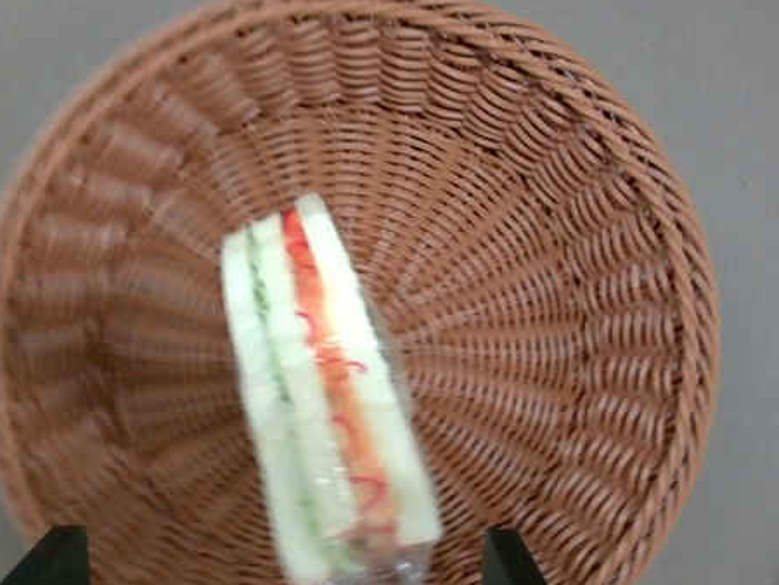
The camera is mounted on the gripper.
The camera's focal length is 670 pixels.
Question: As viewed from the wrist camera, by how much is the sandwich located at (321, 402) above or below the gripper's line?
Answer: 19mm up.

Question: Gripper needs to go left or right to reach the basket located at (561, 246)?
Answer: Right.

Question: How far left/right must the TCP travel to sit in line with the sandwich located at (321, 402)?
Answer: 6mm to the right.

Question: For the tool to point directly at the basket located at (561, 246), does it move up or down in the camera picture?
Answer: Up.

